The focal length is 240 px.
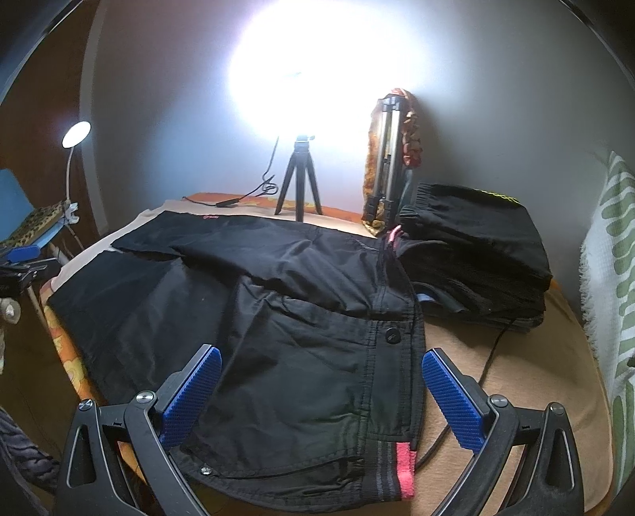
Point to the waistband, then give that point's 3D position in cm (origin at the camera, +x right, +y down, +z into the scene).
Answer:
(397, 397), at (7.7, 12.2, 21.1)

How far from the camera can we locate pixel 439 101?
0.382m

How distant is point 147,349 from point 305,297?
8.58 inches

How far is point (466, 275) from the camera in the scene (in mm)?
281

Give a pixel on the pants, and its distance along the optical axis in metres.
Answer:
(277, 325), 0.284 metres

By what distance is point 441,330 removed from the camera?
0.975 feet

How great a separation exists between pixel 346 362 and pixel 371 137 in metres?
0.482

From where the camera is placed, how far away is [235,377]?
8.89 inches

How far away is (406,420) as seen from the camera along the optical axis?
0.189 metres

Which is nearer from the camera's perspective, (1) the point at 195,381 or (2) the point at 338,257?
(1) the point at 195,381

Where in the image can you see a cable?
(491, 357)

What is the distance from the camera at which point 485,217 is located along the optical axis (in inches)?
13.07

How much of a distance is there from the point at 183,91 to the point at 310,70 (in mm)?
488

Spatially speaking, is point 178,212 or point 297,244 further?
point 178,212

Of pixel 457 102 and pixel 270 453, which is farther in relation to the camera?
pixel 457 102

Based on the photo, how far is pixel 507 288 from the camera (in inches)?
9.95

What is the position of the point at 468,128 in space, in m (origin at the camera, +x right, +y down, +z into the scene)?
(0.318, -0.310, 0.387)

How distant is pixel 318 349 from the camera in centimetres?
26.3

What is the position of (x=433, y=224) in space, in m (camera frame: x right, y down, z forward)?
(0.152, -0.064, 0.300)

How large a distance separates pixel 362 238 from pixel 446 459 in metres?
0.405
